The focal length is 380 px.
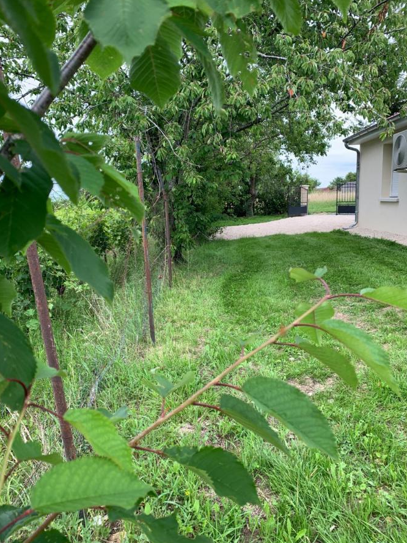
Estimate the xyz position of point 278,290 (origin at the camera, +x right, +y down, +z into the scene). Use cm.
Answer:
(108, 27, 546)

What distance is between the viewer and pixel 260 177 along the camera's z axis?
21934mm

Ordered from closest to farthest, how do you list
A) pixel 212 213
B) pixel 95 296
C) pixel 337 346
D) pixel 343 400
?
pixel 343 400, pixel 337 346, pixel 95 296, pixel 212 213

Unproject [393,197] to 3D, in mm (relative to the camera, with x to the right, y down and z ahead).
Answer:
(4830, -1876, 9699)

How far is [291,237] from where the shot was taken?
1130 centimetres

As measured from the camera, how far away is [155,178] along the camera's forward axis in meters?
7.05

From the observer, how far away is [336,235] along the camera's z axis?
35.6 ft

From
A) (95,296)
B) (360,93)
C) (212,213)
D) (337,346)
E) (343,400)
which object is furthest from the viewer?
(212,213)

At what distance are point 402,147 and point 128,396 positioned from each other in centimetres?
772

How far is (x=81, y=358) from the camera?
119 inches

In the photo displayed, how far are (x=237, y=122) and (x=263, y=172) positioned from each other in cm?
1368

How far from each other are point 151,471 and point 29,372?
1812 mm

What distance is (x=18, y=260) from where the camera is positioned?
12.3 ft

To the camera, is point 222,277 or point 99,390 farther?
point 222,277

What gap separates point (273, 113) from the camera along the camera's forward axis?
25.1 ft

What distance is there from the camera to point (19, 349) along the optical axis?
38 cm

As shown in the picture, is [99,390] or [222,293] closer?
[99,390]

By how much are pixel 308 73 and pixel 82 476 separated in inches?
236

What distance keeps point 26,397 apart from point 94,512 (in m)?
1.56

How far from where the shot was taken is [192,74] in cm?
545

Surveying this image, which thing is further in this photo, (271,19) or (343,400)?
(271,19)

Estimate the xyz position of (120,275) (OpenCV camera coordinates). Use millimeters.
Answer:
(-1241, 58, 5669)

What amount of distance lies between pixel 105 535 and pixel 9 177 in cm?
178
